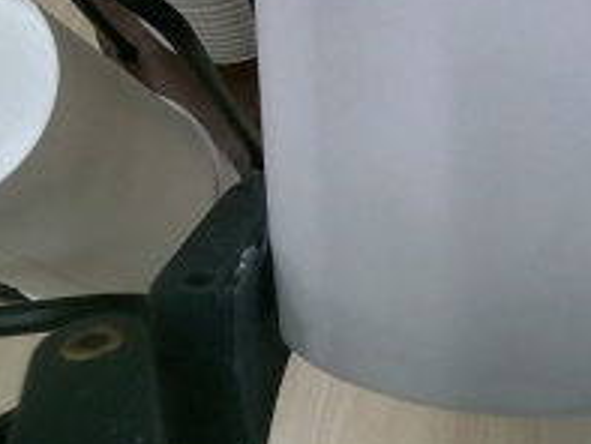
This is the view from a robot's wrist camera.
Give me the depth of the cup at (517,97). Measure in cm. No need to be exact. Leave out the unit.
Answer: 5
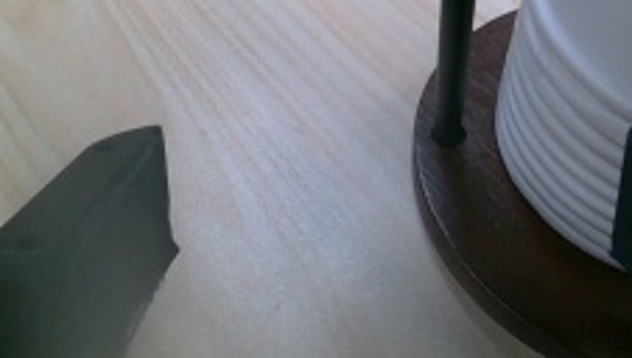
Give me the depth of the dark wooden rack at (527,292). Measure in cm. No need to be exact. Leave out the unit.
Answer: 13
